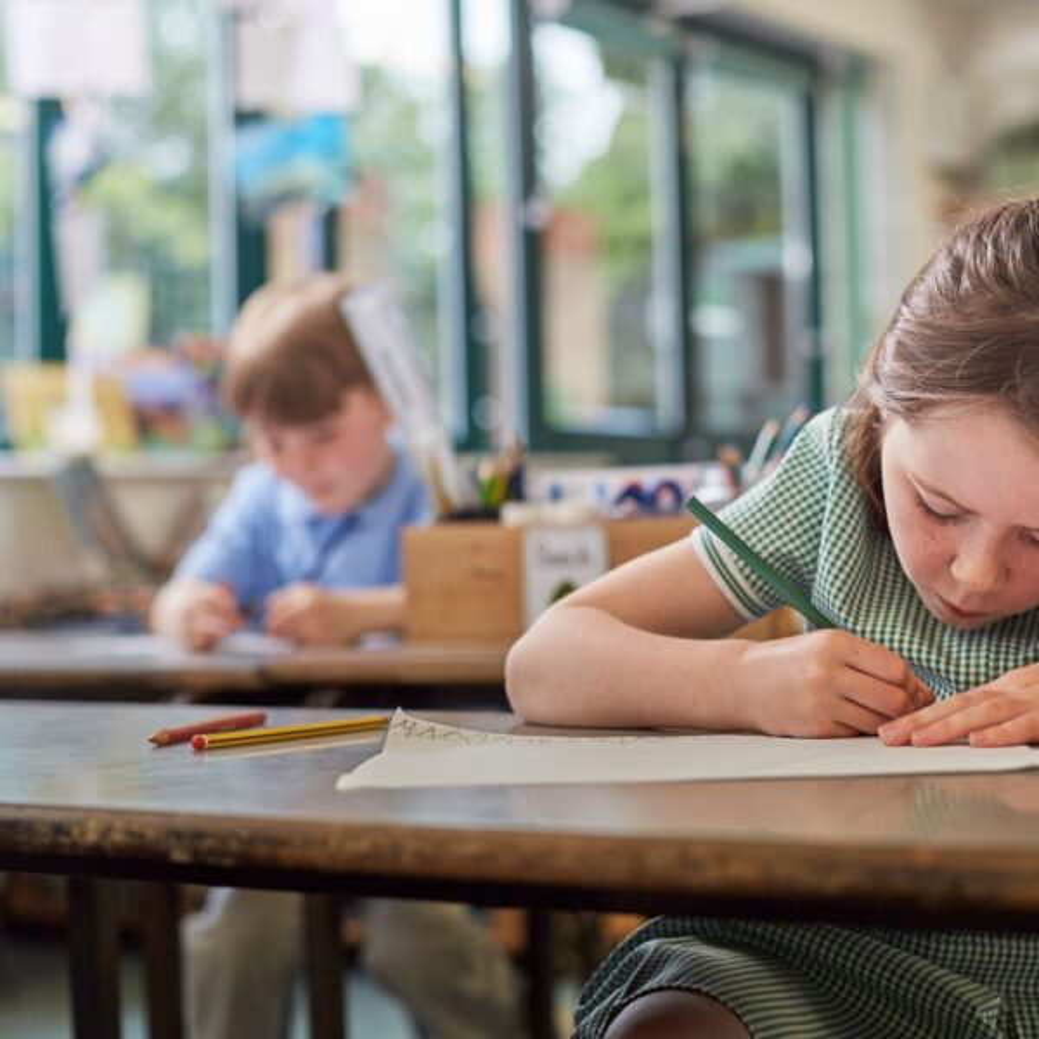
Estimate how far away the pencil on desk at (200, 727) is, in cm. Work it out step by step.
Edges: (148, 741), (265, 716)
Physical size ≈ 7.8 cm
Size in pixels = √((265 − 148)² + (741 − 716)²) = 120 px
Focal length ≈ 1720 px
Depth = focal length × physical size ÷ size in pixels = 1720 × 7.8 ÷ 120 = 111.8 cm
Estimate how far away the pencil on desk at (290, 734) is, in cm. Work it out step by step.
Edges: (191, 743), (388, 722)
Physical size ≈ 12.4 cm
Size in pixels = √((388 − 191)² + (743 − 722)²) = 198 px
Depth = focal length × physical size ÷ size in pixels = 1720 × 12.4 ÷ 198 = 107.7 cm
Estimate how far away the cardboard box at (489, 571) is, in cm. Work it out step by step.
Edges: (403, 534), (694, 525)
Physical size ≈ 35.9 cm
Size in pixels = √((694 − 403)² + (534 − 525)²) = 291 px
Depth = focal length × physical size ÷ size in pixels = 1720 × 35.9 ÷ 291 = 212.2 cm
